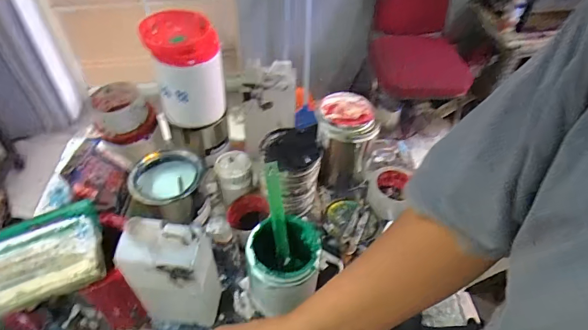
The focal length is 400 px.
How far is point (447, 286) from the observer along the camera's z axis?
372 mm

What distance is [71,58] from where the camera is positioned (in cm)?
209.8

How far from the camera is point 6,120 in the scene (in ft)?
6.192

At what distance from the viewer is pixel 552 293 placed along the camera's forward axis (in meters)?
0.252

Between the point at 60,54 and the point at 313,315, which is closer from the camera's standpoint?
the point at 313,315

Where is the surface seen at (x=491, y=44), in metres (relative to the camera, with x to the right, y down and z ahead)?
(1.019, -0.623, 2.047)

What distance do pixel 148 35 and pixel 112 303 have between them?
0.384 metres

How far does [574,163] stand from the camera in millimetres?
231

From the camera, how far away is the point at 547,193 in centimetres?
25.4

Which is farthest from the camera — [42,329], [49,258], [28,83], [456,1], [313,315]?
[456,1]

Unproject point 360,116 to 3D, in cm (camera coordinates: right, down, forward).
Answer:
(11.9, -8.7, 70.9)

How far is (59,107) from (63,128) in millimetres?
128

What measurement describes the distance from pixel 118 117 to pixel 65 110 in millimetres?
1797

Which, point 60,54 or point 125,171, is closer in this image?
point 125,171

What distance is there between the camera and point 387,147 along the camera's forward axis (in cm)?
87.4

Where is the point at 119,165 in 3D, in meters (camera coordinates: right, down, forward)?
(-0.276, 0.000, 0.627)

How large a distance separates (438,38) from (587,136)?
1.955 meters

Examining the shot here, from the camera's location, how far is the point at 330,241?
2.285ft

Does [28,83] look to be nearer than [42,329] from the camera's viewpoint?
No

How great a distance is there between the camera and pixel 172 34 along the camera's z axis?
598 mm

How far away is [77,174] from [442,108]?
2.018m

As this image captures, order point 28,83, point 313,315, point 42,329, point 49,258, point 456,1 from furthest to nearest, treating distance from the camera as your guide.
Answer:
point 456,1 > point 28,83 > point 42,329 > point 49,258 > point 313,315

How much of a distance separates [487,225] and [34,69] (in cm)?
216.2
